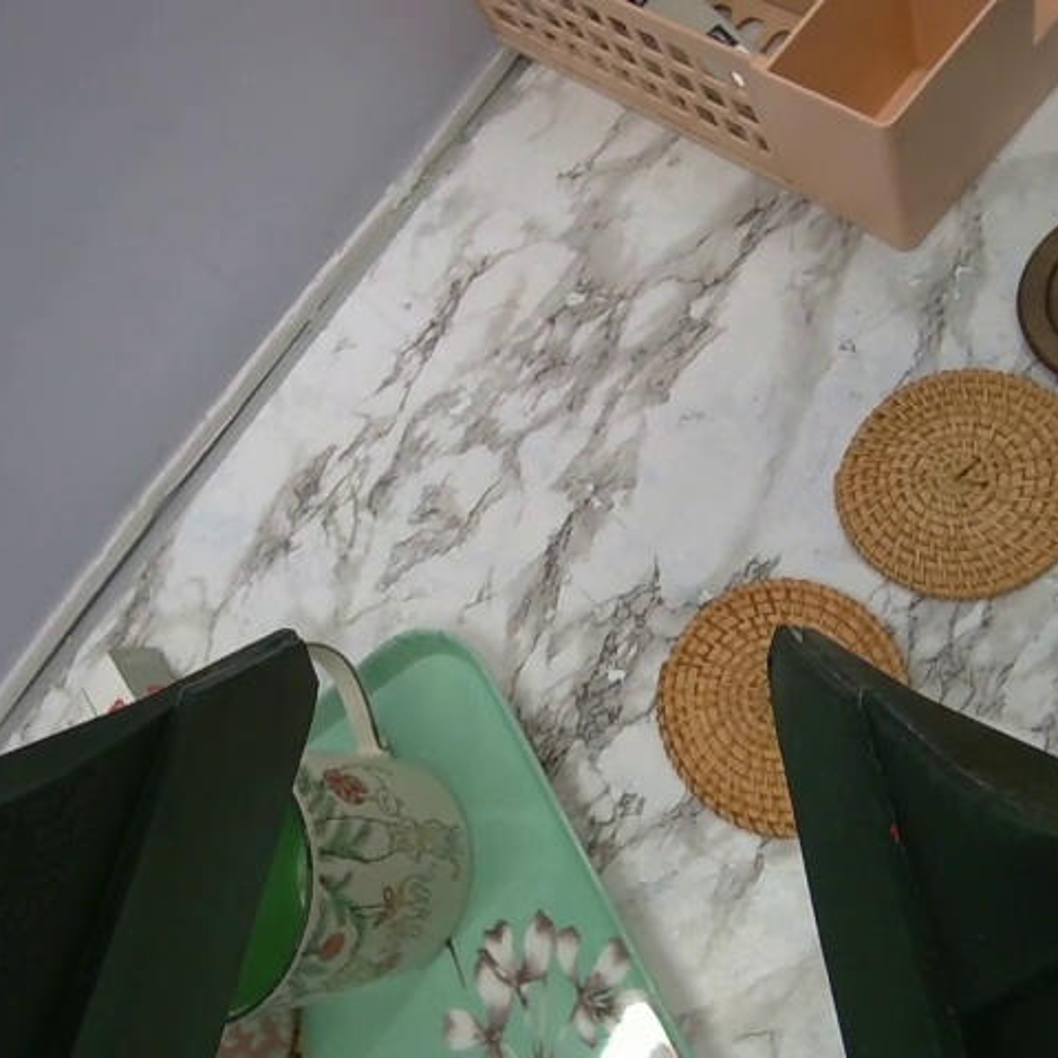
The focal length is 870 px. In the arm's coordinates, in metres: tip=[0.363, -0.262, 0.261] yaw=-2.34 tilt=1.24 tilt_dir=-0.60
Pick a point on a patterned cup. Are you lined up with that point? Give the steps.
Patterned cup: pixel (384, 869)
Where the gripper would land if lowered vertically: (813, 755)
Gap right in the picture ≈ -0.161 m
Gap up in the picture ≈ -0.043 m
Picture right, in the arm's axes = (cos(yaw), sin(yaw)) = (cos(-2.34), sin(-2.34)) = (-0.696, -0.718)
Picture up, in the arm's axes = (-sin(yaw), cos(yaw)) = (0.718, -0.696)
Move = gap right · picture right + gap up · picture up = -0.161 · (-0.696, -0.718) + (-0.043) · (0.718, -0.696) = (0.081, 0.146) m
Goal = tip + move = (0.363, -0.262) + (0.081, 0.146) = (0.444, -0.116) m
Length of the move = √(0.081² + 0.146²) = 0.167 m
Lined up (within 0.02 m)? 0.167 ≥ 0.02, so no
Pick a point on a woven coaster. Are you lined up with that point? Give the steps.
Woven coaster: pixel (966, 479)
Where the gripper would land if lowered vertically: (813, 755)
Gap right in the picture ≈ 0.073 m
Gap up in the picture ≈ 0.106 m
Picture right, in the arm's axes = (cos(yaw), sin(yaw)) = (cos(-2.34), sin(-2.34)) = (-0.696, -0.718)
Picture up, in the arm's axes = (-sin(yaw), cos(yaw)) = (0.718, -0.696)
Move = gap right · picture right + gap up · picture up = 0.073 · (-0.696, -0.718) + 0.106 · (0.718, -0.696) = (0.025, -0.126) m
Goal = tip + move = (0.363, -0.262) + (0.025, -0.126) = (0.388, -0.388) m
Length of the move = √(0.025² + (-0.126)²) = 0.128 m
Lined up (within 0.02 m)? 0.128 ≥ 0.02, so no
